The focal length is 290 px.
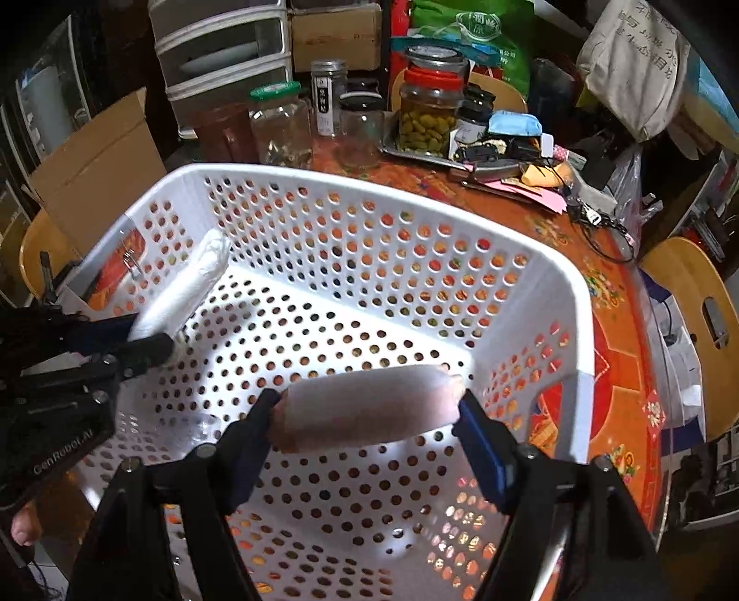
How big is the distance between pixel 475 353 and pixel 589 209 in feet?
1.15

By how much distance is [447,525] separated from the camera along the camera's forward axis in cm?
13.6

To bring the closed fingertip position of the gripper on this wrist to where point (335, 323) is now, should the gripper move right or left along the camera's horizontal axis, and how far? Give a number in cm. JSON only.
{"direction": "left", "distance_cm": 2.6}

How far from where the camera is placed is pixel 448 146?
34.9 centimetres

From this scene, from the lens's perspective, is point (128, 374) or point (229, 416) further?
point (229, 416)

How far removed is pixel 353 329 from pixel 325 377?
0.12 metres

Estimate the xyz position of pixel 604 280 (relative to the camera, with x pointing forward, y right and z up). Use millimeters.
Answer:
(279, 321, 50)

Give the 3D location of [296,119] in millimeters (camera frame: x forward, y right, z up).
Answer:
(267, -81, 232)

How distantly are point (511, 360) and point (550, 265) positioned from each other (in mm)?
67

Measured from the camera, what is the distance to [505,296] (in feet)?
0.53

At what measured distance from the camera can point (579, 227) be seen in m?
0.33

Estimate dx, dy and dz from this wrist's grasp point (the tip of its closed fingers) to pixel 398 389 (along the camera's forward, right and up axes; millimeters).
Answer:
(-27, 11, 10)

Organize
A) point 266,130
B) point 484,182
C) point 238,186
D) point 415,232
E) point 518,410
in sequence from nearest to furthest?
point 518,410 < point 415,232 < point 238,186 < point 266,130 < point 484,182

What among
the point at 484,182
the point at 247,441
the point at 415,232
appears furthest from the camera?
the point at 484,182

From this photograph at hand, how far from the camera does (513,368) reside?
156mm

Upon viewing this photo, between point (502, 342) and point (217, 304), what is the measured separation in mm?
241

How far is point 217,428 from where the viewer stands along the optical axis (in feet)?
0.60

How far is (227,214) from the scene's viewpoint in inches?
8.21

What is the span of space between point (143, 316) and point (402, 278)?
6.60 inches

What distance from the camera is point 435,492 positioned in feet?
0.55

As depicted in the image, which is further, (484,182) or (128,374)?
(484,182)

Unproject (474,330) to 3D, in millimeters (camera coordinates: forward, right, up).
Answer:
(197, 79, -9)

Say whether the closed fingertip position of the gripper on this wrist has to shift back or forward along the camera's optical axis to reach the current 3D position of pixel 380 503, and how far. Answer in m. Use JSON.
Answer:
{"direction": "forward", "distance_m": 0.033}

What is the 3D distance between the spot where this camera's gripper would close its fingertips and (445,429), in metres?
0.09

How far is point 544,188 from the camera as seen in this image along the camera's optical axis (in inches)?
13.28

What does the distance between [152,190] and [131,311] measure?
0.327 ft

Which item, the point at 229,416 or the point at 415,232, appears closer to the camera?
the point at 415,232
